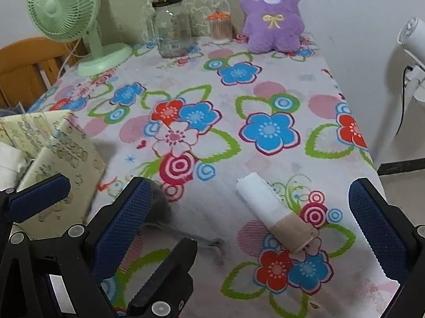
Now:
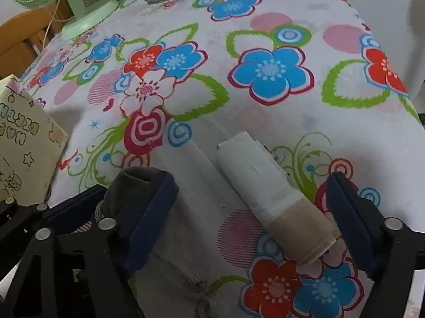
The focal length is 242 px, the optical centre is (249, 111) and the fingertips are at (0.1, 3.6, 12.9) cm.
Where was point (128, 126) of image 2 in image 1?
[162, 164]
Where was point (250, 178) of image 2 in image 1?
[259, 201]
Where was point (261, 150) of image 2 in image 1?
[265, 184]
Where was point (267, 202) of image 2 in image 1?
[270, 214]
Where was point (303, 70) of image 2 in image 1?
[293, 131]
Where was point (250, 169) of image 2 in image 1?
[259, 195]
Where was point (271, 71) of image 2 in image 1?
[270, 131]
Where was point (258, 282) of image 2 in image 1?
[265, 265]
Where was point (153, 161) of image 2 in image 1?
[187, 190]
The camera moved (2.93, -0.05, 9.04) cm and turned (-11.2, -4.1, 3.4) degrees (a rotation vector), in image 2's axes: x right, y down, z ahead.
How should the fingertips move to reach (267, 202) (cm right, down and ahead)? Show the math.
Same point in image 1: (270, 214)
Lens distortion: too large to triangulate
Depth by eye ≈ 13.0 cm
Right of the camera ≈ 1.0 cm
Down from the camera ≈ 5.1 cm
Offset = (right, down, depth) - fingertips = (1.0, 5.1, 13.0) - (0.1, 3.6, 12.9) = (0.9, 1.5, 0.1) cm
Would closing now pinch that exact spot? maybe
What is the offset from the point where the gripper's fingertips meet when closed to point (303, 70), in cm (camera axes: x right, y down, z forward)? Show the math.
Same point in image 1: (293, 131)
Lens distortion: too large to triangulate
Depth by eye ≈ 22.2 cm
Right of the camera ≈ 5.1 cm
Down from the camera ≈ -3.9 cm
Offset = (right, down, depth) - fingertips = (5.1, -3.9, 22.2) - (0.1, 3.6, 12.9) = (5.0, -7.5, 9.3) cm
Would closing now pinch that exact spot? no
